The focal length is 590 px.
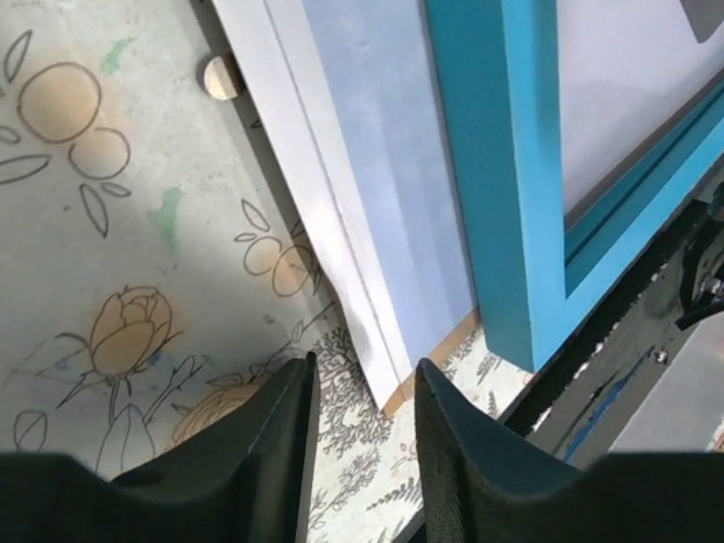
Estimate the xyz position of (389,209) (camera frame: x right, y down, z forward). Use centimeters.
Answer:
(0.7, -1.5, 14.6)

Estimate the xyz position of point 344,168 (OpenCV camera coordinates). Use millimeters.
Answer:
(-4, -23, 131)

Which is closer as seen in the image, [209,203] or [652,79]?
[209,203]

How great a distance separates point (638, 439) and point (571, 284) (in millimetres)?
310

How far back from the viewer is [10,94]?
87mm

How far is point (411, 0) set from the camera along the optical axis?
12.6 cm

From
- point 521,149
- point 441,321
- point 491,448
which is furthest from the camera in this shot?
point 441,321

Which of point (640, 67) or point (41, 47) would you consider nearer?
point (41, 47)

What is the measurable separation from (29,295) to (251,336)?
0.050m

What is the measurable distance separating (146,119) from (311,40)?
0.114ft

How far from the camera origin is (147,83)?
100 millimetres

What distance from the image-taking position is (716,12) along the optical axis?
0.235 metres

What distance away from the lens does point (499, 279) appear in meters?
0.175

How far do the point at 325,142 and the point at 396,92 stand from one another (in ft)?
0.072

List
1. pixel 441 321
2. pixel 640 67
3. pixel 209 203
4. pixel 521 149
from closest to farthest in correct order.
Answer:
1. pixel 209 203
2. pixel 521 149
3. pixel 441 321
4. pixel 640 67

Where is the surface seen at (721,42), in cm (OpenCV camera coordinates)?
(15.4, -9.8, 24.9)

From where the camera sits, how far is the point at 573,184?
0.206m

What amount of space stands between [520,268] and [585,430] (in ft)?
0.700

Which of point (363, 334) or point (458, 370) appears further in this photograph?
point (458, 370)

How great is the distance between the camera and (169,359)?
0.405 ft

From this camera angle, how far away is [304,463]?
131 mm

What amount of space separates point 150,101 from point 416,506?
0.186 meters

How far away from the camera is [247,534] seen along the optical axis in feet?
0.238
